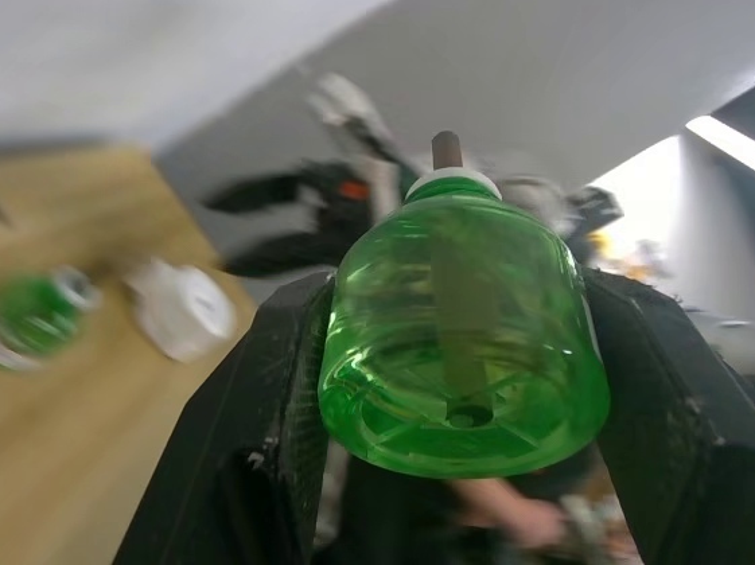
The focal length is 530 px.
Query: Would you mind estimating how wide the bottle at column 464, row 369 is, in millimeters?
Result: Around 49mm, I'd say.
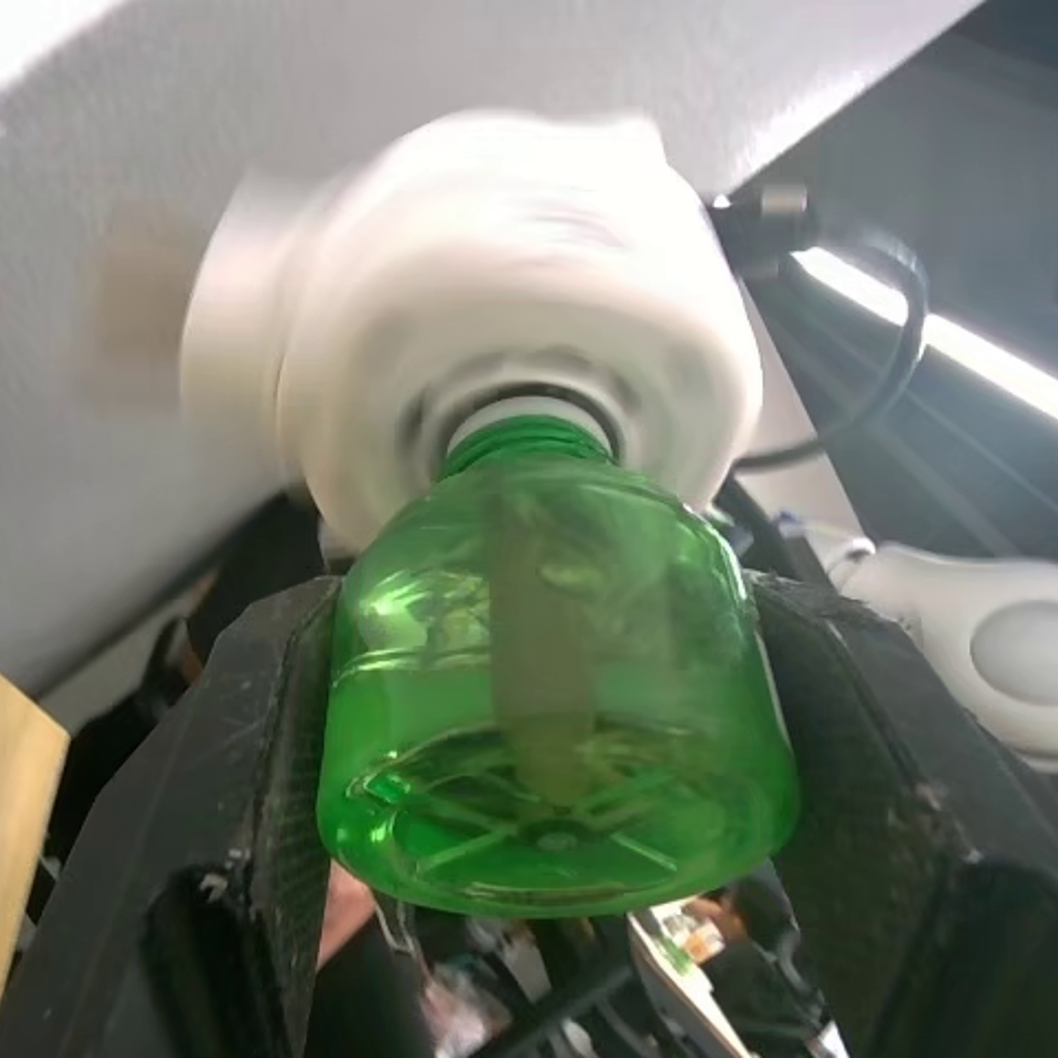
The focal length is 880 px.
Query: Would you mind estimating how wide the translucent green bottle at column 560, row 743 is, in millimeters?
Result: Around 39mm, I'd say.
